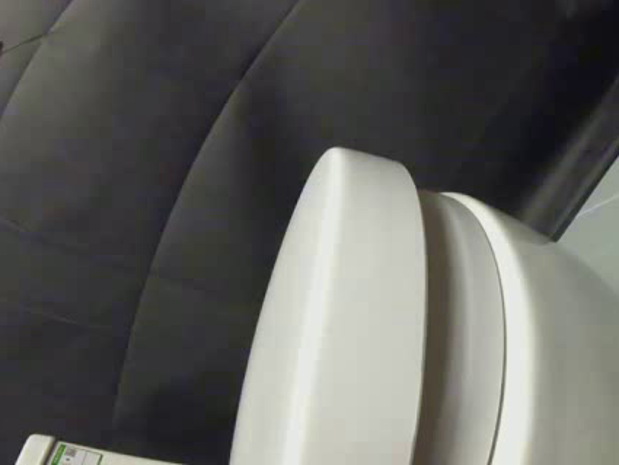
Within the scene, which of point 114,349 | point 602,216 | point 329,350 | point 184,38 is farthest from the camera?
point 114,349

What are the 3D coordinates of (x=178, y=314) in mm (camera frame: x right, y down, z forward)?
(-226, 143, 784)

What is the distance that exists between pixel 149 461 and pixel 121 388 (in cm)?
34.7

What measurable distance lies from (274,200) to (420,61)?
324mm

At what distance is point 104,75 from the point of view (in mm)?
654

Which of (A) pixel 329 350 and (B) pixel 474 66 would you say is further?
(B) pixel 474 66

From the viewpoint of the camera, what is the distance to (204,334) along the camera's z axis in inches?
31.45

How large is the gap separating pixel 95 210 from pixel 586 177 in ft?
2.708

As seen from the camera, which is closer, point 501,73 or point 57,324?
point 501,73

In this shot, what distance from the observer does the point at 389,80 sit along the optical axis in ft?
2.268

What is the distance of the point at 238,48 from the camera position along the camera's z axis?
0.662m

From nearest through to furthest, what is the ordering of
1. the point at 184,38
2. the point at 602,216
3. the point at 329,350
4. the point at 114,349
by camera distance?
1. the point at 329,350
2. the point at 184,38
3. the point at 602,216
4. the point at 114,349

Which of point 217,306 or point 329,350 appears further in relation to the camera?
point 217,306

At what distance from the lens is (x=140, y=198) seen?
2.364 ft

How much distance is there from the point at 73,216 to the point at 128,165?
131 mm

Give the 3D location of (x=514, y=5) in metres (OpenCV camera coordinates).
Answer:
(0.280, -0.452, 0.653)

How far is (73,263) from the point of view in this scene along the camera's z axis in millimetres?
741

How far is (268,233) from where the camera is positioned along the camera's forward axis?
0.755m

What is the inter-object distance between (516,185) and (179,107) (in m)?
0.558

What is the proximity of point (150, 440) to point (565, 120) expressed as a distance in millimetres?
1040

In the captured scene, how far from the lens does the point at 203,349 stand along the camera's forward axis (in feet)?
2.647

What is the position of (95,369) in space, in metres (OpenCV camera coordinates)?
(-0.415, 0.251, 0.802)

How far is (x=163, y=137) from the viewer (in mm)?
696
